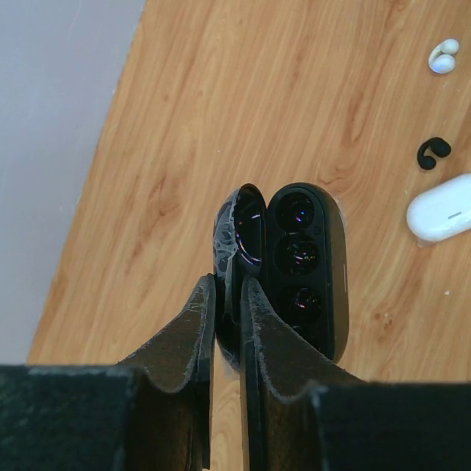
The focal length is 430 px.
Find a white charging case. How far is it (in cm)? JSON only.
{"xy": [460, 205], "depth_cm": 32.1}
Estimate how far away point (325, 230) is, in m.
0.137
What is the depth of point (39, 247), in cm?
57.4
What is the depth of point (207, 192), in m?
0.479
